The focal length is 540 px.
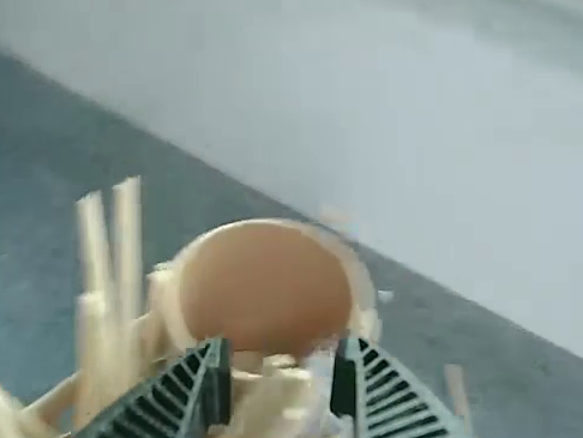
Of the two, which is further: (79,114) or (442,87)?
(79,114)

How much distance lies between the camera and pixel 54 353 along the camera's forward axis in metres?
0.366

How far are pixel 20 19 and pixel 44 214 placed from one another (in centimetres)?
29.0

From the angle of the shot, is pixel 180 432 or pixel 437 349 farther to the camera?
pixel 437 349

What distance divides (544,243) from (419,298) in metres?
0.109

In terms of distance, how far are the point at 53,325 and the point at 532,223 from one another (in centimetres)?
36.8

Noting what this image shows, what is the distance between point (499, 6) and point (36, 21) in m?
0.494

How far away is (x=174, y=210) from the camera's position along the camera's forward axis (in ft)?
1.636

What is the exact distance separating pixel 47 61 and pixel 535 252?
0.557 m

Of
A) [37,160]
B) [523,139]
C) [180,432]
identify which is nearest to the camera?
[180,432]

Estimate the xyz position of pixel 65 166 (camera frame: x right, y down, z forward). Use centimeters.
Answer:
(-21.7, -5.0, 51.7)

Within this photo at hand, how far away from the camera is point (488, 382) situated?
41.9 centimetres

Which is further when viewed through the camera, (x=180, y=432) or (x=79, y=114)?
(x=79, y=114)

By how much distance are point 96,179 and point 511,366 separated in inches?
15.78

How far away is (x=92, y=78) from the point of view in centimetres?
60.5

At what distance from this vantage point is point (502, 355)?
17.45 inches

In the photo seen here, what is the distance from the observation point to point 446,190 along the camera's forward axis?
0.452 m

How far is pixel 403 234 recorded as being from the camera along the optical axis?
0.493m

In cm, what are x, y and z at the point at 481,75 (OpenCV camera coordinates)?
(13.5, -10.2, 39.6)

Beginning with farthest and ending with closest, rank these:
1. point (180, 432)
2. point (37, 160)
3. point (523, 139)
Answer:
1. point (37, 160)
2. point (523, 139)
3. point (180, 432)

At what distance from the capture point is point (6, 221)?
450 millimetres

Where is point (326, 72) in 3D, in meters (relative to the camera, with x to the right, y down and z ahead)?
(0.029, -0.122, 0.457)

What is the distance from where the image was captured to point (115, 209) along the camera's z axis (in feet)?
1.591
